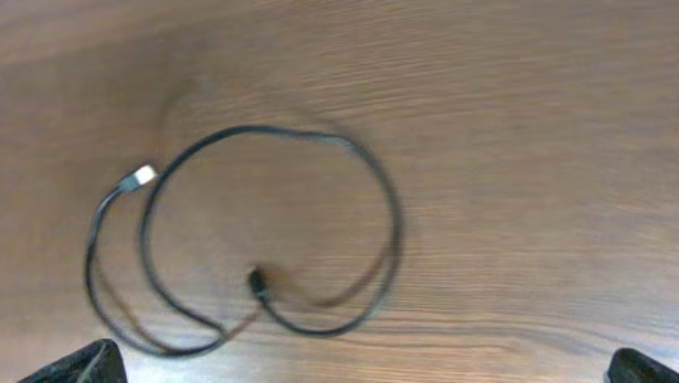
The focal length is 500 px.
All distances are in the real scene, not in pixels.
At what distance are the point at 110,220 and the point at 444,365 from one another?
0.33 m

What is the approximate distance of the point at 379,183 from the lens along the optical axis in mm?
374

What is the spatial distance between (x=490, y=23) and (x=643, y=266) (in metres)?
0.19

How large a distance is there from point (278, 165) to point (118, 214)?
0.17 m

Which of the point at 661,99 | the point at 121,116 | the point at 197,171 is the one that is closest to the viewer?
the point at 661,99

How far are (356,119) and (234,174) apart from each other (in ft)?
0.39

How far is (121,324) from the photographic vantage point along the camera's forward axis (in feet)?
1.56

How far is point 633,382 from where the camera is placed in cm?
8.2

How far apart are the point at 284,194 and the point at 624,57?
0.864 feet

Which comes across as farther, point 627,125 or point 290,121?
point 290,121

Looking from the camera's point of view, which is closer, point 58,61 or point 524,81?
point 524,81

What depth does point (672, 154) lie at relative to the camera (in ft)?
0.98

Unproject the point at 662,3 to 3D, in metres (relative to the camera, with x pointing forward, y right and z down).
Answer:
(0.298, 0.204, -0.118)

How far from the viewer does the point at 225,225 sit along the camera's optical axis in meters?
0.43

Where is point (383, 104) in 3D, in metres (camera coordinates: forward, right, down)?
(0.371, 0.034, -0.065)

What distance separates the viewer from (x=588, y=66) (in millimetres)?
316

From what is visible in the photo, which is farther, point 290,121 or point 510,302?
point 290,121

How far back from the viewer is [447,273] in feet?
1.17

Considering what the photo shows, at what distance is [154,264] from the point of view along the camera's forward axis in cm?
45.9

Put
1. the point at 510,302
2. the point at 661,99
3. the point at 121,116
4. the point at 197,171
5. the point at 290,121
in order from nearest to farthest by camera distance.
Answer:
the point at 661,99, the point at 510,302, the point at 290,121, the point at 197,171, the point at 121,116

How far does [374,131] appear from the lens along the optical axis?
37.4 cm

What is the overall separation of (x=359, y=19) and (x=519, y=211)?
7.30 inches

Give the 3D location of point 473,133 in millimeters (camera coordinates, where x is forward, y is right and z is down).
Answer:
(346, 95, -41)
